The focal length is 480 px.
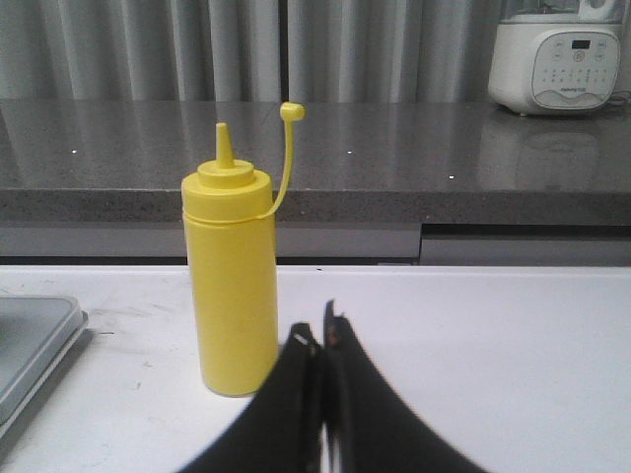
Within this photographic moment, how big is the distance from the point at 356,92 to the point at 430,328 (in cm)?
76.9

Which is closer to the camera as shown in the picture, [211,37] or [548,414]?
[548,414]

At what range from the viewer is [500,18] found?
42.00 inches

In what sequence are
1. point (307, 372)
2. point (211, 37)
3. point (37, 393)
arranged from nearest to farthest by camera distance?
point (307, 372), point (37, 393), point (211, 37)

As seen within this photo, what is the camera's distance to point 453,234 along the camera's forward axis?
1.831ft

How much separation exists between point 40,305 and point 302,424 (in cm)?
41.8

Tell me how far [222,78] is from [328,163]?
0.575 metres

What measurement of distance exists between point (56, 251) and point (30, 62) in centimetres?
74.1

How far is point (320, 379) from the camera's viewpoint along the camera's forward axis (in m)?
0.090

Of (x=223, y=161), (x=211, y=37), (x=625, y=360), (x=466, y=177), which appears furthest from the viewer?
(x=211, y=37)

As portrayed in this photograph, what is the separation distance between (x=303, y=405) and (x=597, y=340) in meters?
0.446

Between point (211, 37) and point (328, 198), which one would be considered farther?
point (211, 37)

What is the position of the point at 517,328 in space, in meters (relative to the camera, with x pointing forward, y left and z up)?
(0.452, -0.189, -0.096)

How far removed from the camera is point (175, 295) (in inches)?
19.90

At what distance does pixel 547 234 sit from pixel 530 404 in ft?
0.823

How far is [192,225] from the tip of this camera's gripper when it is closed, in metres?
0.207

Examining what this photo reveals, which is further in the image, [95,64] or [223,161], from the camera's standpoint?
[95,64]

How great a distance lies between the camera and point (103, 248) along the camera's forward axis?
1.854 feet

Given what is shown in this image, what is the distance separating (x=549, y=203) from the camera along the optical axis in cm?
52.3

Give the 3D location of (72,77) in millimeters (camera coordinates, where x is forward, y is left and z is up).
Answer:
(1092, 535, 329)

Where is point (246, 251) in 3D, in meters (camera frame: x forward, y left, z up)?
(0.318, 0.043, -0.018)

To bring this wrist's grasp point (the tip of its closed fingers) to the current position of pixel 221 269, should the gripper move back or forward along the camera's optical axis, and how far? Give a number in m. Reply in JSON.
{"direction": "forward", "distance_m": 0.198}

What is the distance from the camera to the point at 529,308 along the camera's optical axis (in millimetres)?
481

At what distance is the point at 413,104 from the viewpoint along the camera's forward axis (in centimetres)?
106.9

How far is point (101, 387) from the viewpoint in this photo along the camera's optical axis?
1.243ft

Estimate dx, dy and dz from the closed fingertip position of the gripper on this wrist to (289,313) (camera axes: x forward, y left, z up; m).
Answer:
(0.359, 0.026, -0.055)

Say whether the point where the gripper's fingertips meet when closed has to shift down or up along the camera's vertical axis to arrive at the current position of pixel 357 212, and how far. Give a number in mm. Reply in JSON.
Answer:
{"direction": "up", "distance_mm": 46}
